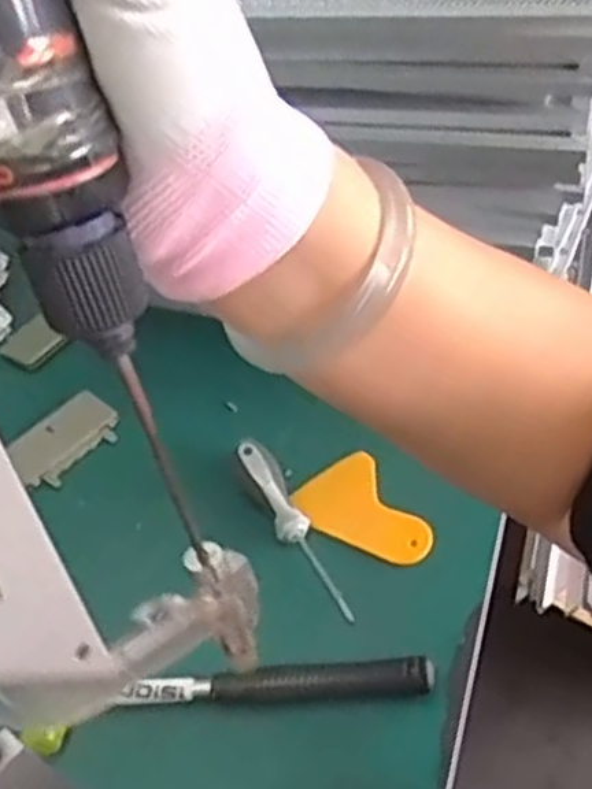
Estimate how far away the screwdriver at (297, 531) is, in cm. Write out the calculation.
Edge pixels: (248, 438), (348, 624)
Real size across the line of sight ≈ 14.5 cm
Size in the image = √((348 - 248)² + (624 - 438)²) = 211 px
Focal length ≈ 930 px
Depth = focal length × real size / size in the image = 930 × 14.5 / 211 = 63.9 cm
